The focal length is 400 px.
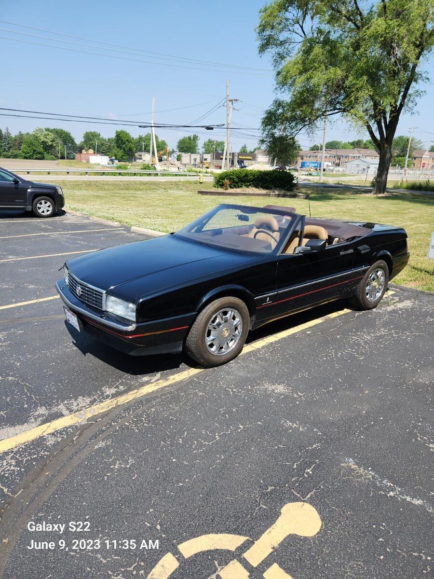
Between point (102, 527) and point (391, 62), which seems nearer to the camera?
point (102, 527)

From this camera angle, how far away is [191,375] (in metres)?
3.71

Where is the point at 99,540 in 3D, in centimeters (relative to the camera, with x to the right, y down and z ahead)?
(-61, 129, 207)

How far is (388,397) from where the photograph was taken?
3.44 meters

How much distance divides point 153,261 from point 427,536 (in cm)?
294

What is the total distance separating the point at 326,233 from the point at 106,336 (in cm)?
302

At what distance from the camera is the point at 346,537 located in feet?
6.94

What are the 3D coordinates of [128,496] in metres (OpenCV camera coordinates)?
(-0.51, 1.20, 2.33)

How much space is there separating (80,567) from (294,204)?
64.7 ft

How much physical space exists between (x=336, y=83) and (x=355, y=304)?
69.4 ft

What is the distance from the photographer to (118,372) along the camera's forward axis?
12.1 feet

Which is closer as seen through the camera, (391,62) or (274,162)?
(391,62)

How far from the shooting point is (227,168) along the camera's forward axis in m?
49.3

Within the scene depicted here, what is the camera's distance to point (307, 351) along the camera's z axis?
4.25m

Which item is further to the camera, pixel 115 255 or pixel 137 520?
pixel 115 255

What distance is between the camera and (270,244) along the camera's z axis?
430 cm

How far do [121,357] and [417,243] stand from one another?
8.70 m

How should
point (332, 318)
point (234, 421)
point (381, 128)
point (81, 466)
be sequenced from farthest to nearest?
point (381, 128) → point (332, 318) → point (234, 421) → point (81, 466)

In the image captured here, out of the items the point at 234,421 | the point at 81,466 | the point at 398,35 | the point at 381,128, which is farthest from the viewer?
the point at 381,128

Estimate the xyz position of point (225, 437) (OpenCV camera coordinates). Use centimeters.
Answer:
(6, 105, 286)

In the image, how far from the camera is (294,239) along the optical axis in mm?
4422

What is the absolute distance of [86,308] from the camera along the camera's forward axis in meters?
3.57

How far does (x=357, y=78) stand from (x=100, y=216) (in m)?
16.5
